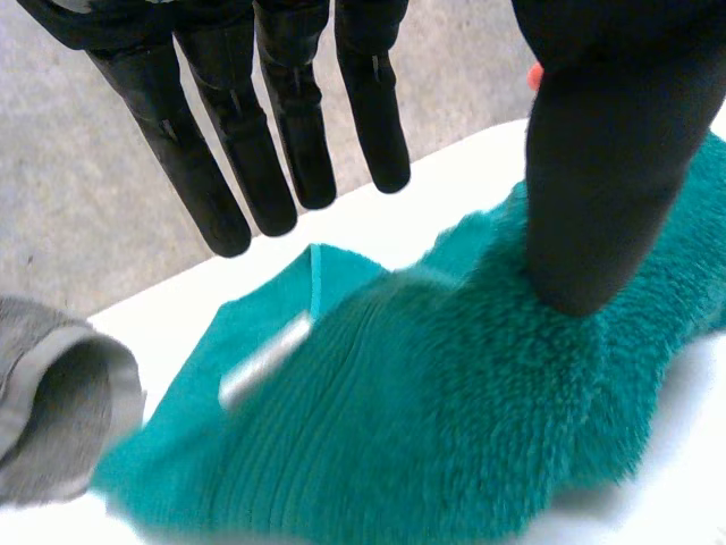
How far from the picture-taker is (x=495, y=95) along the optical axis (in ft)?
3.117

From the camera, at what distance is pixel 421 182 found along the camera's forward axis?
2.132 feet

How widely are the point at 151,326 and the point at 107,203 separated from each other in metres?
0.254

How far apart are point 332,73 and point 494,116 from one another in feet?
1.286

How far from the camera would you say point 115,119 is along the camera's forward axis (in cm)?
59.7

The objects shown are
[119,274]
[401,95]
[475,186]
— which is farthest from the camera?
[401,95]

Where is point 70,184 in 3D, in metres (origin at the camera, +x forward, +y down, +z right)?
(0.581, -0.121, -0.386)

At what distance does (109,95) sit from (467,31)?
67.3 cm

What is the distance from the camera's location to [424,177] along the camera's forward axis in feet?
2.221

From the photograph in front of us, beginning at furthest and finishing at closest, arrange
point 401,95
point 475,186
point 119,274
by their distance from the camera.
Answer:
1. point 401,95
2. point 119,274
3. point 475,186

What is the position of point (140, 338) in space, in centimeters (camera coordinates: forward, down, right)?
(42.7, 6.0, -21.6)

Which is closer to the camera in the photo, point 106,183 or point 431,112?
point 106,183

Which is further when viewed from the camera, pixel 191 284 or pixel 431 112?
pixel 431 112

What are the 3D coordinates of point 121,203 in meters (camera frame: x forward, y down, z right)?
(0.616, -0.101, -0.337)

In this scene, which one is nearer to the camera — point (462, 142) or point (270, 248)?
point (270, 248)

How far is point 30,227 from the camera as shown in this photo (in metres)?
0.565

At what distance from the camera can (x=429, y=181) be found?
63.9 cm

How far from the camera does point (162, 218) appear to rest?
0.645 meters

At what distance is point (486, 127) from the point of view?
95.1cm

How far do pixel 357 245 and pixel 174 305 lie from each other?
21.9 cm

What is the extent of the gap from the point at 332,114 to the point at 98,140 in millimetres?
360

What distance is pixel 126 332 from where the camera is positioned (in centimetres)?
46.8

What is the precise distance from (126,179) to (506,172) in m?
0.506
